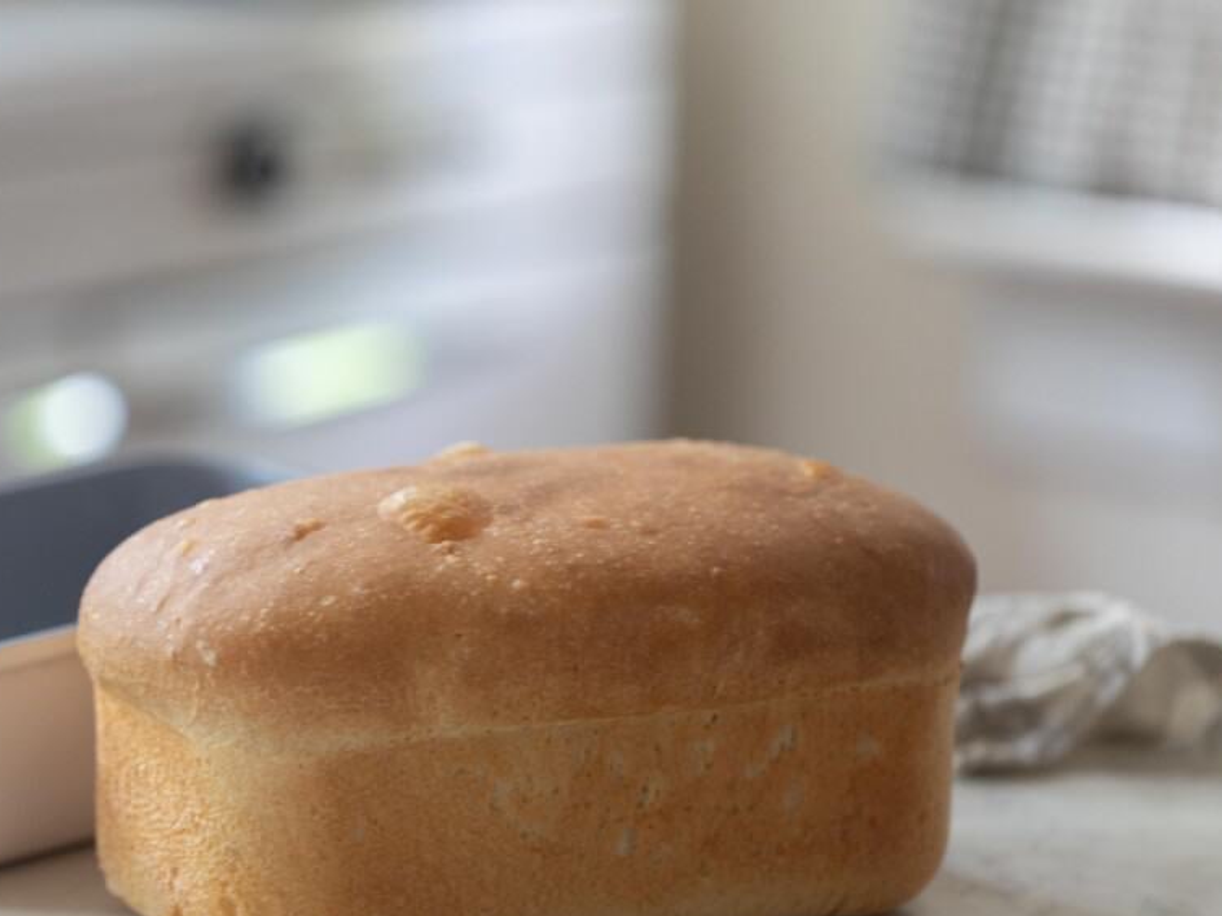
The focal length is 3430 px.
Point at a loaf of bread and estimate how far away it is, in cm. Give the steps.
Location: (523, 706)
Endpoints: (99, 746), (955, 667)
Span in pixels = sqrt((955 - 99)^2 + (746 - 667)^2) = 860 px
Actual span ≈ 22.3 cm
Depth = focal length * actual span / span in pixels = 3430 * 22.3 / 860 = 88.9 cm
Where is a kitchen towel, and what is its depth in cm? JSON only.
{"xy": [1081, 682], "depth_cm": 105.4}
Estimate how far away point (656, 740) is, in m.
0.898
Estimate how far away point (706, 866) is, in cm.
90.6
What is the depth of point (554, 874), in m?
0.895
